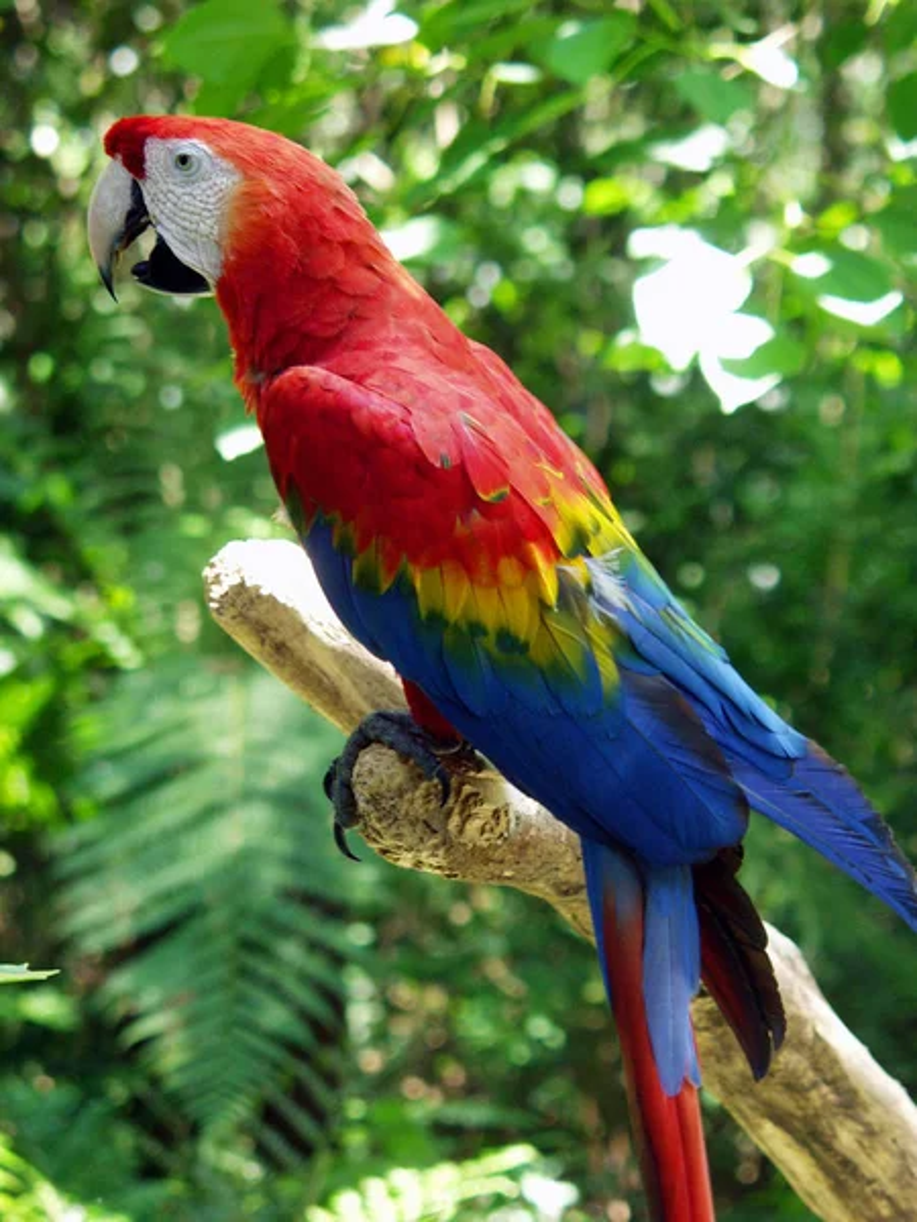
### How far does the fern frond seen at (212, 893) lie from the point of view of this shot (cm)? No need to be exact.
Approximately 192 cm.

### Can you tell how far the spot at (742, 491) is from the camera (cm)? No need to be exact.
Approximately 217 cm.

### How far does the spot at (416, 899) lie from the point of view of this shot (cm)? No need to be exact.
Approximately 226 cm.

